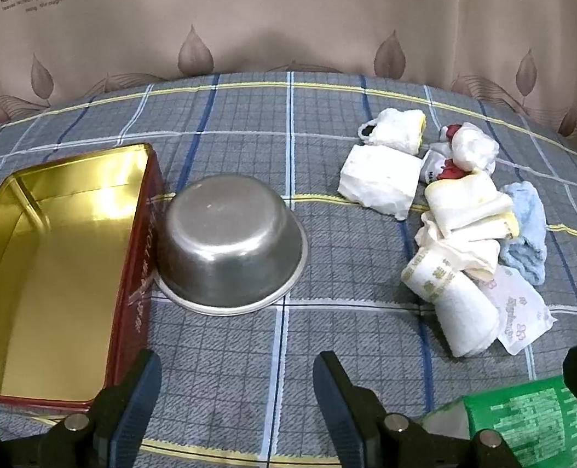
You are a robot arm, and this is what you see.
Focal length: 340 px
A string stretched from pixel 162,409 to pixel 139,388 would measure 0.12 meters.
Between pixel 509,212 and pixel 430,270, the distance is 0.10 meters.
Pixel 162,409 sits 0.18 meters from the camera.
The 3D distance between pixel 74,440 and pixel 366,422 comes to 0.07 meters.
Pixel 139,388 has a depth from the camera of 0.08 meters.
Pixel 182,36 is at a depth of 0.40 meters.
Pixel 509,212 sits 0.23 meters from the camera.
From where the picture was taken, pixel 366,422 is about 0.08 meters away.
